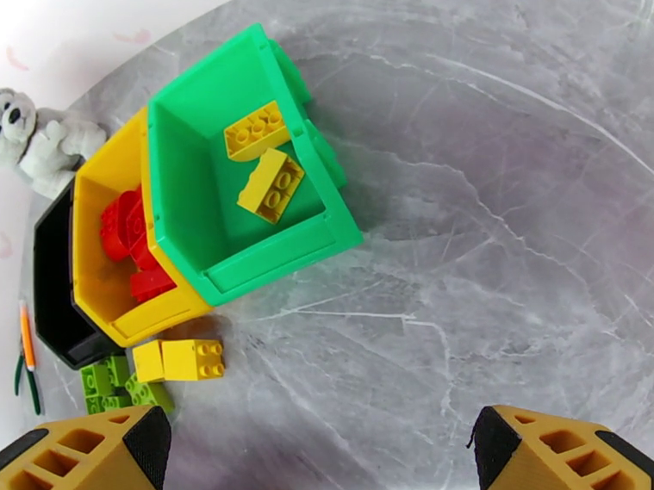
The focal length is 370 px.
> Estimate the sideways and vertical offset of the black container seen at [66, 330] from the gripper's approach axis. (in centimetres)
Left 29.5 centimetres, then down 15.0 centimetres.
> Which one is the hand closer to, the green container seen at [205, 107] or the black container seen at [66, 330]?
The green container.
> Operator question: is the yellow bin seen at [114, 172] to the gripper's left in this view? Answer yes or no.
Yes.
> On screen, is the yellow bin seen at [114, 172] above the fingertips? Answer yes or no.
Yes.
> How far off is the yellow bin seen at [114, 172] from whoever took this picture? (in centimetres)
31.9 centimetres.
